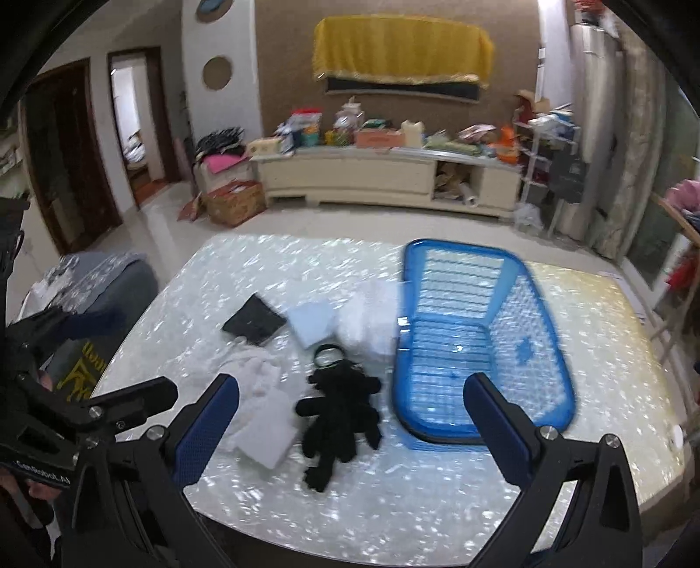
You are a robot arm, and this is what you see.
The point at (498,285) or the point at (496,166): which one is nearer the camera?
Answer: The point at (498,285) is nearer the lens.
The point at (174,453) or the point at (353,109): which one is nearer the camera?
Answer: The point at (174,453) is nearer the lens.
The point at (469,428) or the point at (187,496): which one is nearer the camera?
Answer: The point at (469,428) is nearer the lens.
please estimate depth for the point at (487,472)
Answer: Looks like 22.3 cm.
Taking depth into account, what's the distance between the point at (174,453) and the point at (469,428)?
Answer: Roughly 19.4 cm.
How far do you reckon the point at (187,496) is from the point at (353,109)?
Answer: It comes to 183.6 cm.
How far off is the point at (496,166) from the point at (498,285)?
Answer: Around 142.9 cm, point to point.
